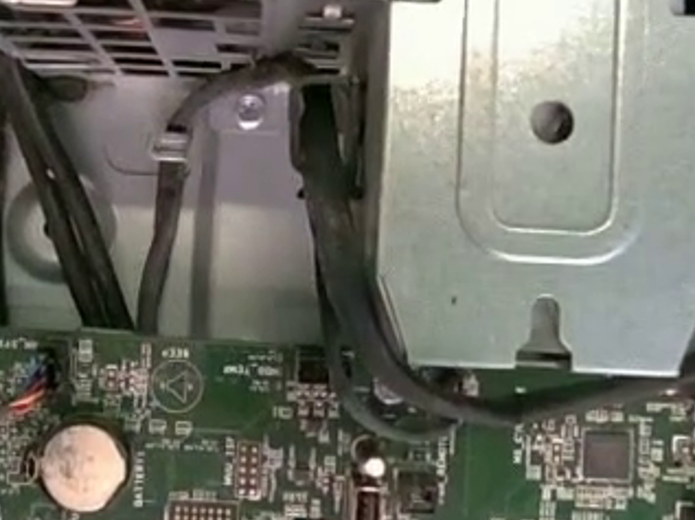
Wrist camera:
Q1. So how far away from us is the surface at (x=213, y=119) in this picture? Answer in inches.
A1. 8.5 in

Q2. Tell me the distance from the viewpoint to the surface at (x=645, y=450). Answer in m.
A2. 0.218 m

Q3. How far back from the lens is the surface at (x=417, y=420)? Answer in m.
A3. 0.211 m

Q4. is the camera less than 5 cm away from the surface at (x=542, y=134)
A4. Nope

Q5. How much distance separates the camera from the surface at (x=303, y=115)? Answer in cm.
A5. 14.5 cm

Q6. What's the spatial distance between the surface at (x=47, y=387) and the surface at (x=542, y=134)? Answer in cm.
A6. 11.8 cm

